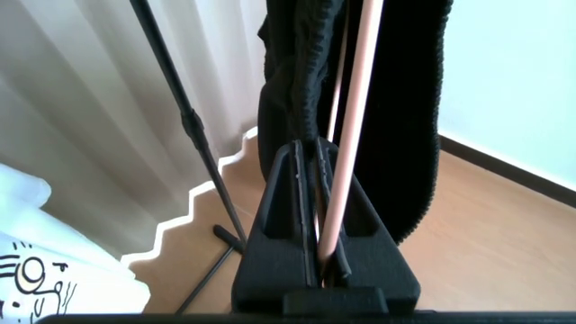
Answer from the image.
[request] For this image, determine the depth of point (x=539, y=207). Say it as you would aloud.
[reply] one hundred forty centimetres
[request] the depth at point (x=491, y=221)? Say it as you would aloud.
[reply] one hundred thirty-eight centimetres
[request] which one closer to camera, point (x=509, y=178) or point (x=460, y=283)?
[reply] point (x=460, y=283)
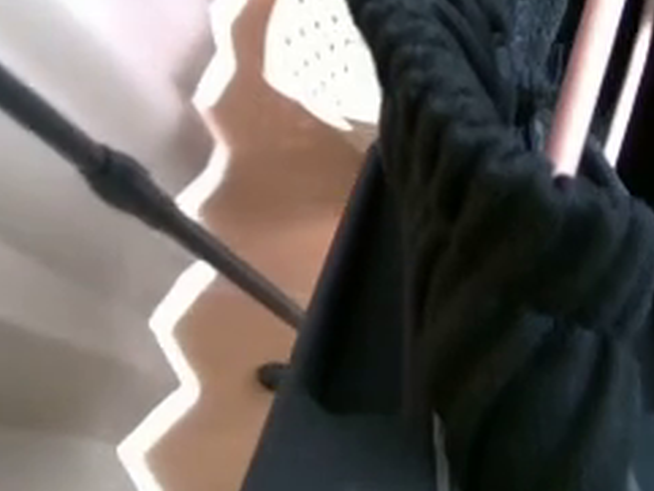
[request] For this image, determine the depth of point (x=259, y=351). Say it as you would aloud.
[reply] one hundred fifty centimetres
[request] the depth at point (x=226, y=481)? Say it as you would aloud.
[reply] one hundred forty-two centimetres
